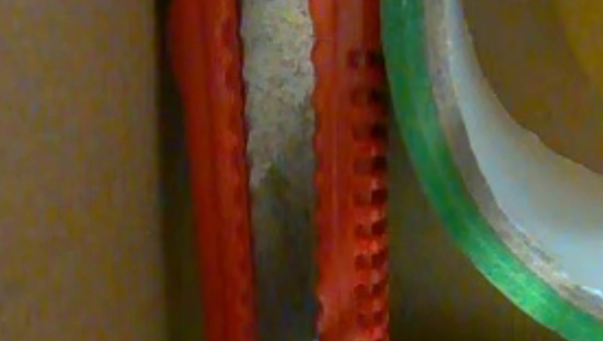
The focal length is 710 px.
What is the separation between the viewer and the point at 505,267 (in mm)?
85

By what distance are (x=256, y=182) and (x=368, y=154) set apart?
1.5cm

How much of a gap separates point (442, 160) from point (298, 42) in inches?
0.87

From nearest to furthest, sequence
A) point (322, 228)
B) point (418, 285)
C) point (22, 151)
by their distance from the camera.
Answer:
point (22, 151) → point (322, 228) → point (418, 285)

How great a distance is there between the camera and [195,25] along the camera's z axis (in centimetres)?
8.7

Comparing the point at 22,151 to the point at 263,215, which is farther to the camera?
the point at 263,215

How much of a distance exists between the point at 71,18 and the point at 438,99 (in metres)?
0.041

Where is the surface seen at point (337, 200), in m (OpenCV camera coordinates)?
(0.005, 0.004, 0.087)

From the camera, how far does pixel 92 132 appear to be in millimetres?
79

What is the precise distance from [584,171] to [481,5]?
0.031 meters

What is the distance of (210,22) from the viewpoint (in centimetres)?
8.6

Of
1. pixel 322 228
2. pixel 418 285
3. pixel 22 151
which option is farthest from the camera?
pixel 418 285

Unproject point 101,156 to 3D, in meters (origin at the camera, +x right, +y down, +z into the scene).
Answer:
(-0.022, -0.002, 0.080)

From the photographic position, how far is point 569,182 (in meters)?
0.108

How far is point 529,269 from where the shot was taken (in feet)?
0.281

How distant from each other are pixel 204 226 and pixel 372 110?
26 mm

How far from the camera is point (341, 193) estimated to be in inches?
3.43

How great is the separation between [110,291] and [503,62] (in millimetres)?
67

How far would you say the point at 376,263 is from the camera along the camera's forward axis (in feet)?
0.294

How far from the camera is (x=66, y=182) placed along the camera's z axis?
75mm

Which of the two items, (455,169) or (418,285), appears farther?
(418,285)

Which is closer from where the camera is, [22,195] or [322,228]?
[22,195]

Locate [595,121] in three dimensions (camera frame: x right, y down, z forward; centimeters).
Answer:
(4.6, -0.8, 11.1)
